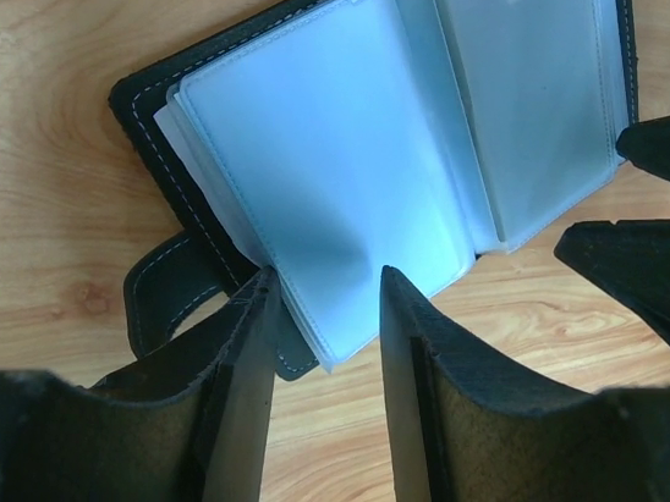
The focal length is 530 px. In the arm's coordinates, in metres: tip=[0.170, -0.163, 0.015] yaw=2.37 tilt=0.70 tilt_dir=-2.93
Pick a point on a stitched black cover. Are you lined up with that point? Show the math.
Stitched black cover: at (138, 93)
Going straight down, the gripper lands at: (328, 276)
Offset right in the picture ≈ -0.045 m
Offset up in the picture ≈ 0.052 m
Picture right, in the arm's axes = (cos(yaw), sin(yaw)) = (cos(2.37), sin(2.37)) = (-0.717, 0.697)
Picture up, in the arm's axes = (-sin(yaw), cos(yaw)) = (-0.697, -0.717)
Move = offset right · picture right + offset up · picture up = -0.045 · (-0.717, 0.697) + 0.052 · (-0.697, -0.717) = (-0.004, -0.069) m
New position = tip + move = (0.170, -0.163) + (-0.004, -0.069) = (0.166, -0.232) m
Length of the move = √((-0.004)² + (-0.069)²) = 0.069 m
Lined up (within 0.02 m)? 0.069 ≥ 0.02, so no
